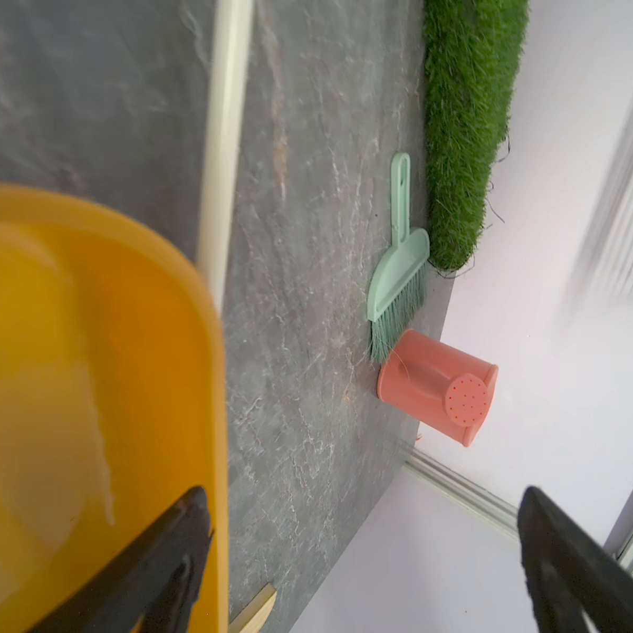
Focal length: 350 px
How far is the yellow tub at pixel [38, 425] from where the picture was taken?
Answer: It's roughly 13.3 cm from the lens.
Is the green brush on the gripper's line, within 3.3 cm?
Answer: Nope.
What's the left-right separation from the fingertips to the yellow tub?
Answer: About 12.2 cm left, I think.
